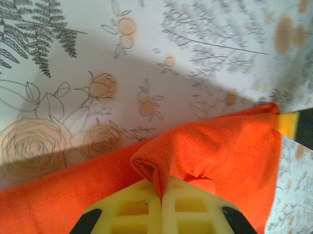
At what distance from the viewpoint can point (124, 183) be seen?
134mm

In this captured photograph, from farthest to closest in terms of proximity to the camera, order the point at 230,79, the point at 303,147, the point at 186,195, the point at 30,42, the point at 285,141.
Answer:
the point at 303,147 → the point at 285,141 → the point at 230,79 → the point at 30,42 → the point at 186,195

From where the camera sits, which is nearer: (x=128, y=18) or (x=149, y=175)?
(x=149, y=175)

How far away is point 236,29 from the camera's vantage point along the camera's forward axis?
0.623 ft

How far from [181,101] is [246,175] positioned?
11.6 centimetres

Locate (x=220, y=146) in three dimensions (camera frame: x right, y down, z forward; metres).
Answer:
(0.049, 0.023, 0.148)

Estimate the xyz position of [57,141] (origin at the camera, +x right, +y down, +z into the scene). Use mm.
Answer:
(-65, 16, 121)

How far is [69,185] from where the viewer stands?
0.12 metres

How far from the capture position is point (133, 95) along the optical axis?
0.14m

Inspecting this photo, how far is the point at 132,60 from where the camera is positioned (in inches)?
5.42

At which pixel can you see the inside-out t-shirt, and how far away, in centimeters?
[230, 146], 15.8 centimeters

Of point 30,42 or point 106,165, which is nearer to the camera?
point 30,42

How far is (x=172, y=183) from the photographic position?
0.271 ft

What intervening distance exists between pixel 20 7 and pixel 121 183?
11.9 cm

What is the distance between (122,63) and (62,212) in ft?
0.34

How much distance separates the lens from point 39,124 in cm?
11.4

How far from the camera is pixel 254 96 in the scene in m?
0.23

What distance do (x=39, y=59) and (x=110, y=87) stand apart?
45mm
